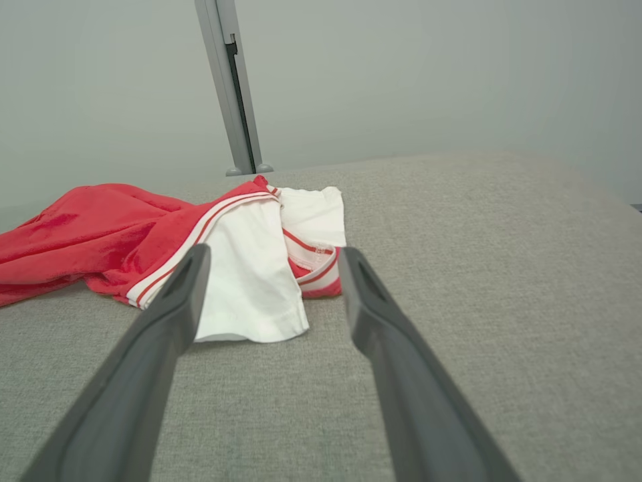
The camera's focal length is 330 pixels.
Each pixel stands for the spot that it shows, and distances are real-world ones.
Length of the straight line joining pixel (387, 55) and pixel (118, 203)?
Roughly 21 inches
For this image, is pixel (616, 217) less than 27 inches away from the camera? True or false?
True
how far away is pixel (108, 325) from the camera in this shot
Roughly 9 inches
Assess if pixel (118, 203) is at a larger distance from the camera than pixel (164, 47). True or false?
False
